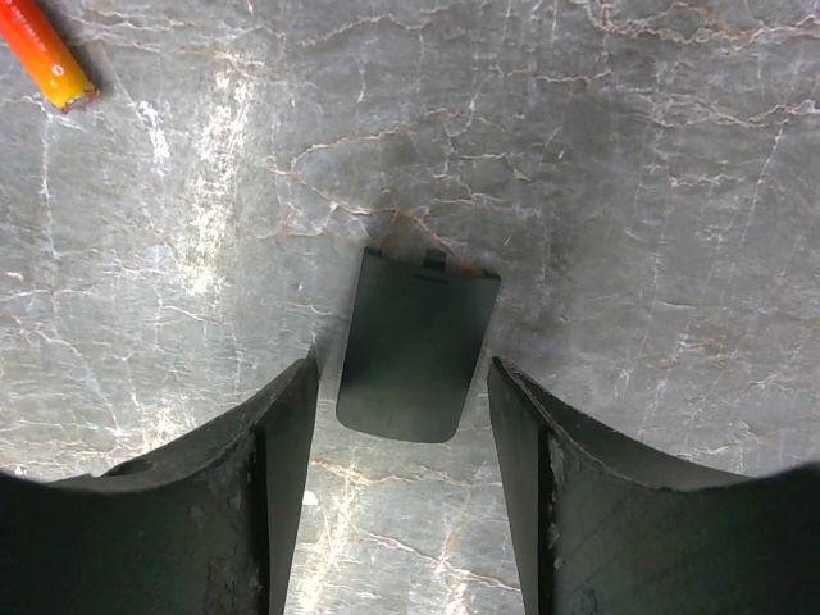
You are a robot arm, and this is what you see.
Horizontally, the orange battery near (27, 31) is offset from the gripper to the left.
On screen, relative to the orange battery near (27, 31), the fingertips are lower.
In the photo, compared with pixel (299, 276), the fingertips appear lower.
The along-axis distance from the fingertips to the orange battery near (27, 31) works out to 3.8 cm.
